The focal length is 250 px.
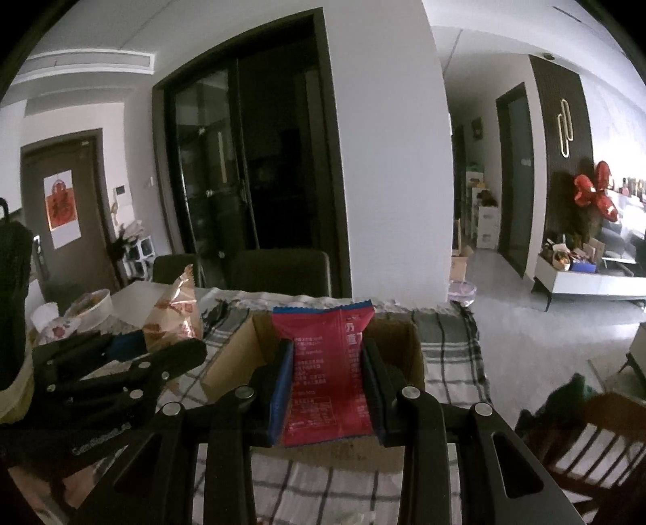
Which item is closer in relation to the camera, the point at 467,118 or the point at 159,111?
the point at 159,111

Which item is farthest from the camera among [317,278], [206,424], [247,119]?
[247,119]

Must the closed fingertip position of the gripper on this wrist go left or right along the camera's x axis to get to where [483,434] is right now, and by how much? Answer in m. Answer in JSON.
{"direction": "right", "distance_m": 0.046}

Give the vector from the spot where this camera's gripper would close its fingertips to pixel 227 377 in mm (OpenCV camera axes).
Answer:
(-124, 87, 146)

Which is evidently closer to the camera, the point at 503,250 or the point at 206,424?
the point at 206,424

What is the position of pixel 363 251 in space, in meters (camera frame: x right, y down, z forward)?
(0.211, -0.154, 1.409)

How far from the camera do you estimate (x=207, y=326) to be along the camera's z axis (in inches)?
23.73

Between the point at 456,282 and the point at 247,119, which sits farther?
the point at 456,282

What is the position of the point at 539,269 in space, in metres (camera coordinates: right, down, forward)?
(1.913, -0.083, 1.633)

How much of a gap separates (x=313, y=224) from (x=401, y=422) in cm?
159.0

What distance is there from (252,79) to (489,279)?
273.4cm

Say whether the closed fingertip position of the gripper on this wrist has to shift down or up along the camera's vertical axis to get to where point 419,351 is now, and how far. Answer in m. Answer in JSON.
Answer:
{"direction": "down", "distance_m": 0.042}

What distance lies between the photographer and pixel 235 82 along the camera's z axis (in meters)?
1.249

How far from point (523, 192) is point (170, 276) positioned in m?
3.215

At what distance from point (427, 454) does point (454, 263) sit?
6.078ft

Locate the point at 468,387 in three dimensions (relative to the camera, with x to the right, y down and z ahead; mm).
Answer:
(240, 184, 343)

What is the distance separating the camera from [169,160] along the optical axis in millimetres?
1609

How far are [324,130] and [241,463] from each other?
1.529 meters

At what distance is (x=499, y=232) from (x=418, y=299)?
2327 millimetres

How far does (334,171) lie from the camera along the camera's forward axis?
126.3 centimetres

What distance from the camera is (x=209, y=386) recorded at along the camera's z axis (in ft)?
0.735

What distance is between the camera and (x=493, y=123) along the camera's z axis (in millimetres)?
2327

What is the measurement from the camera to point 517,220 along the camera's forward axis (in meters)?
2.249

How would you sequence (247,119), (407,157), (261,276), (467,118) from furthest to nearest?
(467,118)
(247,119)
(407,157)
(261,276)

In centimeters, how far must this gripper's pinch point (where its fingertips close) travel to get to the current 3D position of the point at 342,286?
143.9

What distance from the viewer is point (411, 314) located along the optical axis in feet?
1.867

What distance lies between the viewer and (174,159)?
62.97 inches
